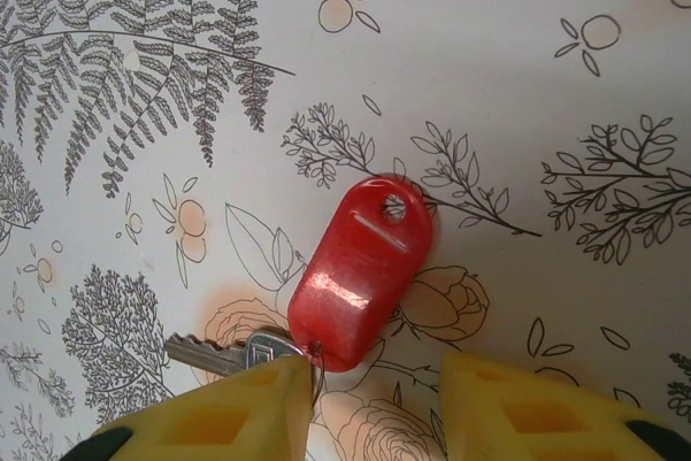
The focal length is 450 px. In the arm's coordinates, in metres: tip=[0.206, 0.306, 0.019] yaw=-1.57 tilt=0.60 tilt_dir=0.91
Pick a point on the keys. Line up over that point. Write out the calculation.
Keys: at (361, 270)
Where the gripper would land: (391, 361)
Error right in the image ≈ -0.005 m
Error up in the image ≈ 0.021 m
Image right, in the arm's axes = (cos(yaw), sin(yaw)) = (cos(-1.57), sin(-1.57)) = (0.001, -1.000)
Image up, in the arm's axes = (-sin(yaw), cos(yaw)) = (1.000, 0.001)
Move = error right × image right + error up × image up = -0.005 × (0.001, -1.000) + 0.021 × (1.000, 0.001) = (0.021, 0.005) m
Target = tip + move = (0.206, 0.306) + (0.021, 0.005) = (0.227, 0.311) m
Distance to move = √(0.021² + 0.005²) = 0.022 m
Lined up before the move (within 0.02 m)? 0.022 ≥ 0.02, so no
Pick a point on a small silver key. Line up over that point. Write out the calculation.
Small silver key: at (213, 354)
Where the gripper would land: (391, 361)
Error right in the image ≈ -0.055 m
Error up in the image ≈ -0.008 m
Image right, in the arm's axes = (cos(yaw), sin(yaw)) = (cos(-1.57), sin(-1.57)) = (0.001, -1.000)
Image up, in the arm's axes = (-sin(yaw), cos(yaw)) = (1.000, 0.001)
Move = error right × image right + error up × image up = -0.055 × (0.001, -1.000) + (-0.008) × (1.000, 0.001) = (-0.008, 0.055) m
Target = tip + move = (0.206, 0.306) + (-0.008, 0.055) = (0.198, 0.361) m
Distance to move = √((-0.008)² + 0.055²) = 0.056 m
Lined up before the move (within 0.02 m)? 0.056 ≥ 0.02, so no
